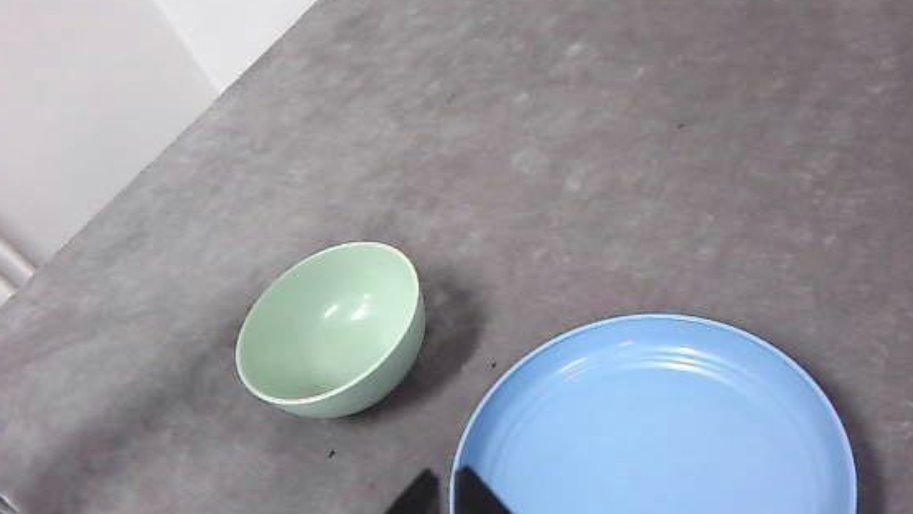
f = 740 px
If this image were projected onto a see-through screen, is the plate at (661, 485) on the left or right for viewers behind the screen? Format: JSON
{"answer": "left"}
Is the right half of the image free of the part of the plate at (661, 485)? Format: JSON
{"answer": "no"}
